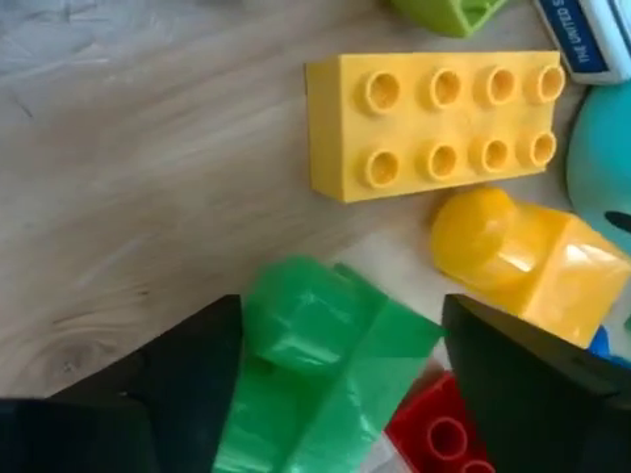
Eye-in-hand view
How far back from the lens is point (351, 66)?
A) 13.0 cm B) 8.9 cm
B
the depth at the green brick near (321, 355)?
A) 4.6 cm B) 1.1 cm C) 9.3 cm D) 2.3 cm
C
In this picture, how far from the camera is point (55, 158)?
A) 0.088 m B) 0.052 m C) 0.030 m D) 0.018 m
A
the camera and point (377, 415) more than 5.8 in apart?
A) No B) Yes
A
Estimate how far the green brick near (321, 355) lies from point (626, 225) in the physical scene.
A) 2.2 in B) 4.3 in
B
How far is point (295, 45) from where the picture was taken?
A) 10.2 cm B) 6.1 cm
A
